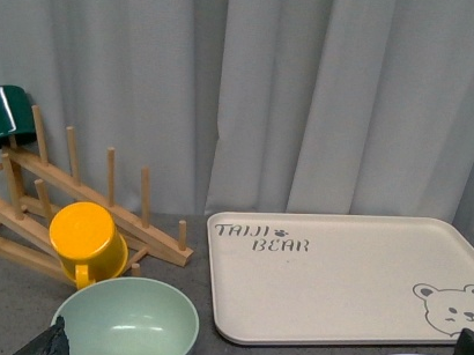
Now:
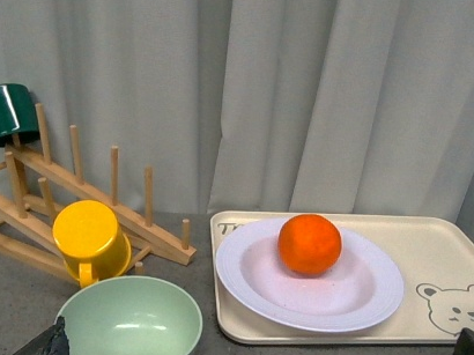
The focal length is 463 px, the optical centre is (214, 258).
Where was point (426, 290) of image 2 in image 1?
[422, 291]
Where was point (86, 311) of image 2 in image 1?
[82, 313]
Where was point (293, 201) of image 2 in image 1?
[289, 202]
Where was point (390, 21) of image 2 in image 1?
[385, 22]
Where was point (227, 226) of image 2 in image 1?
[224, 227]
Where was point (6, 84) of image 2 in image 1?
[2, 86]
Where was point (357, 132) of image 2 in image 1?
[354, 133]
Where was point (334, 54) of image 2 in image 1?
[330, 56]
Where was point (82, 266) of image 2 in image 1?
[79, 268]
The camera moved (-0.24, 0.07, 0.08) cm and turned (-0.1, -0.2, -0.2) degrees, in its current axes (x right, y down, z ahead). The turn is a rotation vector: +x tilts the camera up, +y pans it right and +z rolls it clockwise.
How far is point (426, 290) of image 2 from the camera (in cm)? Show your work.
Match in image 1: (422, 291)
Lens distortion: small
With the camera's turn undone = (422, 291) rotated by (0.1, 0.2, 0.2) degrees = (424, 291)
Shift in x = 424 - 426 = -2 px, too small to triangulate
Depth by eye ≈ 60.1 cm
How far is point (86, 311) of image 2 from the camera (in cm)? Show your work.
Match in image 1: (82, 313)
Lens distortion: small
With the camera's turn undone = (82, 313) rotated by (0.1, 0.2, 0.2) degrees = (84, 312)
Shift in x = 84 - 86 = -2 px, too small to triangulate
Depth by eye ≈ 46.5 cm
